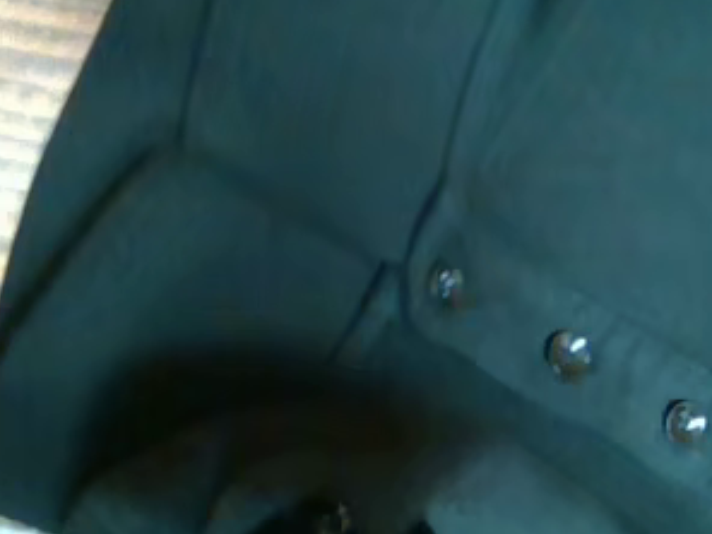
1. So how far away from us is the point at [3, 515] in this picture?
The depth is 17.9 centimeters.
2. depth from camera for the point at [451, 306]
About 19.2 centimeters.
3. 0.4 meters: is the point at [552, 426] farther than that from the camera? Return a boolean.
False
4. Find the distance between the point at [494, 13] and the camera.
Roughly 17.4 centimeters.
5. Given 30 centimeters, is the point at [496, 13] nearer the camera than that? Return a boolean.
True
